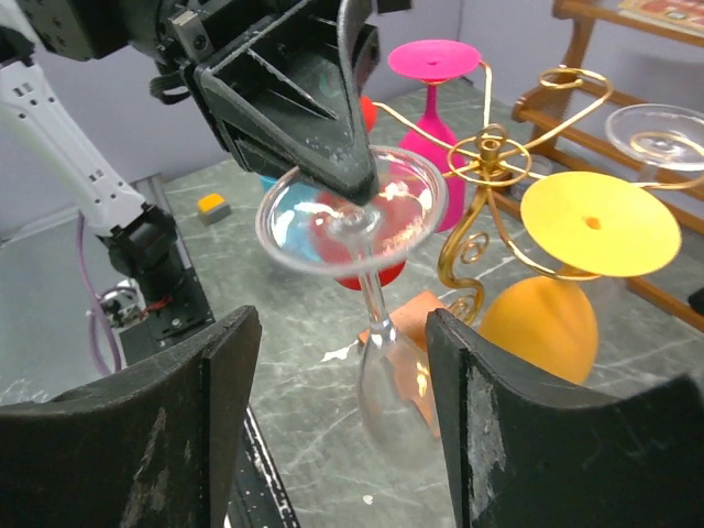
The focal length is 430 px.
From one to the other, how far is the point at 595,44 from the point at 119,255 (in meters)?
0.789

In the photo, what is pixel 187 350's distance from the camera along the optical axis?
10.0cm

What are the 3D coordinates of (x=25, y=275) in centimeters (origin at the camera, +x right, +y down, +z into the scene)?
(-54.9, 2.4, 70.2)

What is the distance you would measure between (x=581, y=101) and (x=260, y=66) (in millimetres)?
656

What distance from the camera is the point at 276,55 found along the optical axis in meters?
0.192

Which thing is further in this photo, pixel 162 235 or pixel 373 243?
pixel 162 235

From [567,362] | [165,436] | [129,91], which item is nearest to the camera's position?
[165,436]

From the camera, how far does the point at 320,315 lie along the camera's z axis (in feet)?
1.997

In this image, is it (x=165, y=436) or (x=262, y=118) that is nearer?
(x=165, y=436)

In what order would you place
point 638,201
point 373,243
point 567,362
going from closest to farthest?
point 373,243 < point 638,201 < point 567,362

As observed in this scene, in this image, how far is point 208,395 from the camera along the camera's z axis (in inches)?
3.92

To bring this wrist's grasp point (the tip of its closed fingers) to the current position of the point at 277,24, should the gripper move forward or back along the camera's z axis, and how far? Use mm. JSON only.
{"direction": "forward", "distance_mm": 37}

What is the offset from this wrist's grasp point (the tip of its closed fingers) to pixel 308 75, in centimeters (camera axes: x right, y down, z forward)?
(-2.0, -9.9, 4.1)

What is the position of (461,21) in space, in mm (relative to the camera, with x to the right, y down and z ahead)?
(227, -537, 963)

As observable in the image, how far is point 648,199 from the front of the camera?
8.87 inches

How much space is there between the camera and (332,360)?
561 mm

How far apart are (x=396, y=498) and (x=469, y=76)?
0.917 m

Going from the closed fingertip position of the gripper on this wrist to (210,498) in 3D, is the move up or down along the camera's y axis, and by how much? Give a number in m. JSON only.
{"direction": "down", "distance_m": 0.039}

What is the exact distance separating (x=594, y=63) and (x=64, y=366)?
0.936 m

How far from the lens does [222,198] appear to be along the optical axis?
793 mm

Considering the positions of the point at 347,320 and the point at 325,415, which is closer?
the point at 325,415

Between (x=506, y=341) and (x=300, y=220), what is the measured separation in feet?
0.613

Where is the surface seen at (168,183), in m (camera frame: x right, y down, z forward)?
(-0.373, -0.151, 0.838)

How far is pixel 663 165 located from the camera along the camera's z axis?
0.808ft

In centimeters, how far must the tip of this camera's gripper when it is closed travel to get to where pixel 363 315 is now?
45.8

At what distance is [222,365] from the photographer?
0.360ft

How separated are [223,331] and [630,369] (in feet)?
1.836
